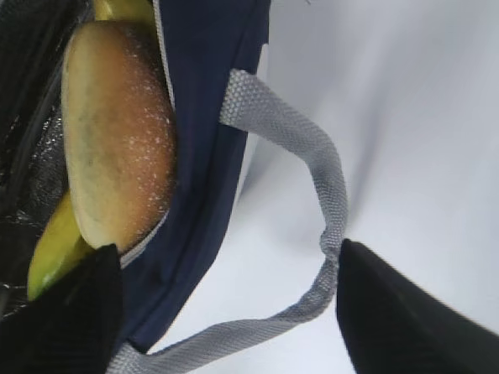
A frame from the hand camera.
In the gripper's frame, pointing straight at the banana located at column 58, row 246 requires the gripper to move down.
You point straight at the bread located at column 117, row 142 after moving 44 millimetres left and 20 millimetres up.
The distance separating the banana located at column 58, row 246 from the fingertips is 129 millimetres.
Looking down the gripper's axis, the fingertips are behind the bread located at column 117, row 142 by 60 millimetres.
